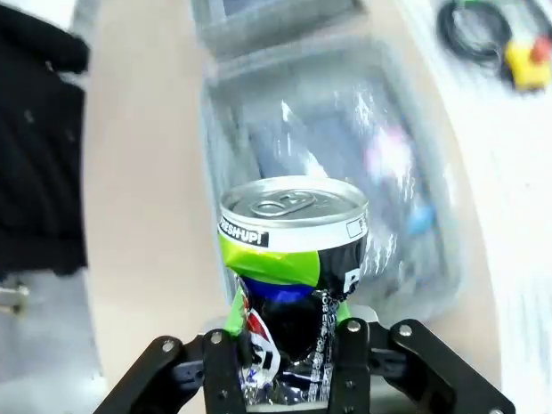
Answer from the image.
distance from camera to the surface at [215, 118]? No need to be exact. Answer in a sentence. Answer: Its depth is about 13 inches.
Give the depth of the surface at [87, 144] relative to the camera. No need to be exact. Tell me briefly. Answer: Depth: 21 inches.
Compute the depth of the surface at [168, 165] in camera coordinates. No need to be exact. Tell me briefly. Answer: 18 inches.
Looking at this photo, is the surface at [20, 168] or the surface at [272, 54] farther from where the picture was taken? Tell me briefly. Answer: Looks like the surface at [20, 168].
